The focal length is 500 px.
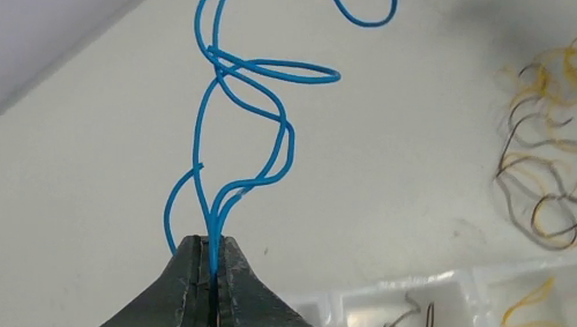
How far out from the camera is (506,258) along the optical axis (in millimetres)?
533

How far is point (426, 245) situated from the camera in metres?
0.54

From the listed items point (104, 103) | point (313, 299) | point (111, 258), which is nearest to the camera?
point (313, 299)

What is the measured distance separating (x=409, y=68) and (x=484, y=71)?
0.09 m

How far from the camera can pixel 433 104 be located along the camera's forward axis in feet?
1.97

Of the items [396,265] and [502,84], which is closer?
[396,265]

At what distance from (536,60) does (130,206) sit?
1.645ft

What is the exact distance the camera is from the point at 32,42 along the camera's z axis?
0.57 meters

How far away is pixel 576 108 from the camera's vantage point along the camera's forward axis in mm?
604

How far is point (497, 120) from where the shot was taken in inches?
23.44

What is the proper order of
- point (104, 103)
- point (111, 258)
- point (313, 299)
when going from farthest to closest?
1. point (104, 103)
2. point (111, 258)
3. point (313, 299)

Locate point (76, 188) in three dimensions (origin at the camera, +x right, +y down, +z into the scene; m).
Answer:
(-0.244, 0.030, 0.547)

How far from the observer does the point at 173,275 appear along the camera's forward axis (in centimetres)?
10.3

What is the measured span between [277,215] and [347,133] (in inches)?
4.97

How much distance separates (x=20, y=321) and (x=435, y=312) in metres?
0.43

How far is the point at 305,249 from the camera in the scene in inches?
20.98

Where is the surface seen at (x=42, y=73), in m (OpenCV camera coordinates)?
(-0.315, -0.115, 0.605)

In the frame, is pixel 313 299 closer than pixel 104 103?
Yes

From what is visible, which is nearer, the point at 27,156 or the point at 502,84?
the point at 27,156

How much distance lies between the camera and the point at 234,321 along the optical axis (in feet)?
0.26

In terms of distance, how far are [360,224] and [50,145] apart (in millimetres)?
373

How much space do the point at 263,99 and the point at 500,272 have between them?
310 mm

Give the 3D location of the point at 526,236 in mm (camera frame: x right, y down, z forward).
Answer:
(244, 77, 543)
